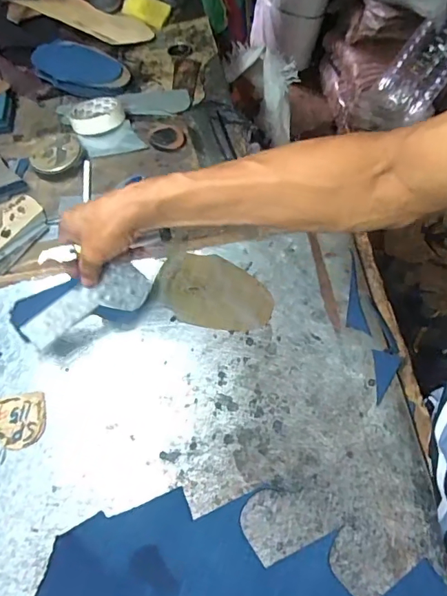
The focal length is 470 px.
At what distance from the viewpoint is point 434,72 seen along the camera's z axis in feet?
5.022

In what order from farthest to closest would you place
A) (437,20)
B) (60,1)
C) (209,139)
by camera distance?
(437,20) → (60,1) → (209,139)

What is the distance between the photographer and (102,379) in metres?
0.533

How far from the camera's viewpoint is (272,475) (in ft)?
1.527

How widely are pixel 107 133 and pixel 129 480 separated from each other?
51.7 centimetres

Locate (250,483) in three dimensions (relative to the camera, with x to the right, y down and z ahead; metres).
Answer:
(0.027, 0.180, 0.463)

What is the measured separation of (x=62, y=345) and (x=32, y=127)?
429 millimetres

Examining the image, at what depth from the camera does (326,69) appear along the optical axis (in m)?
1.919

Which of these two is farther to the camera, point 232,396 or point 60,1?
point 60,1

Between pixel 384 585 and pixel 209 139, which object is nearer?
pixel 384 585

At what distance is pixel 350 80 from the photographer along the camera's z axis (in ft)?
5.910

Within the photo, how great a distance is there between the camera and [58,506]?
0.471 meters

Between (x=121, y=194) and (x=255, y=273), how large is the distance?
197mm

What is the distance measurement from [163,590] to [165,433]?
13.6 centimetres

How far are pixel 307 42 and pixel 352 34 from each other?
204mm

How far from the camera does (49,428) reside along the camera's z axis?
51.0 cm

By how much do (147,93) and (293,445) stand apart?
0.640 meters

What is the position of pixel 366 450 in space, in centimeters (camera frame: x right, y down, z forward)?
(14.2, 15.1, 46.5)

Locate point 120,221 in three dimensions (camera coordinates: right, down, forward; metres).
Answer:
(-0.095, -0.071, 0.438)

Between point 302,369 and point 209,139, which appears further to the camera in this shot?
point 209,139

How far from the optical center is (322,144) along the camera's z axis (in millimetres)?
384

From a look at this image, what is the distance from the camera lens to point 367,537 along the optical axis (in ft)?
1.418

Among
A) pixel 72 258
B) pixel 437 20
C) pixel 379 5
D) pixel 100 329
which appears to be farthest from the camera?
pixel 379 5
